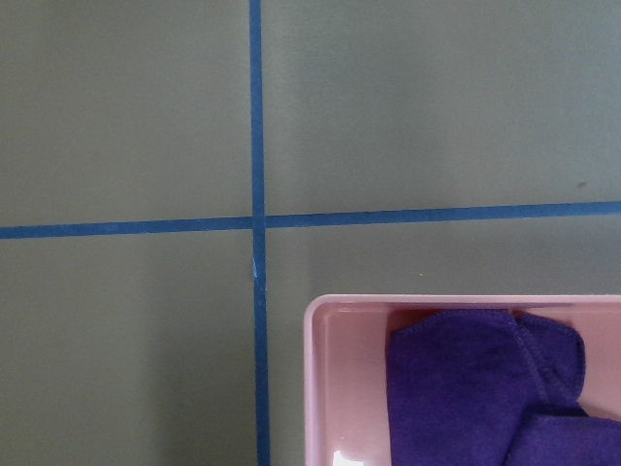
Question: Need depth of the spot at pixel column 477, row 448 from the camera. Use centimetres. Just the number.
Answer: 31.8

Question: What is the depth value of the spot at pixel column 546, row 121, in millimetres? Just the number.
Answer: 367

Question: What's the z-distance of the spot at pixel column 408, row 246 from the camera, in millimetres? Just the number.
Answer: 358

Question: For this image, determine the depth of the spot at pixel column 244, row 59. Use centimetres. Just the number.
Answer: 38.6

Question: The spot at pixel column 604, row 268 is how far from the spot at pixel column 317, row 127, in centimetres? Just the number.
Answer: 25.2

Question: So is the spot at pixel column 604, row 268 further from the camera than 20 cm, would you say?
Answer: Yes.

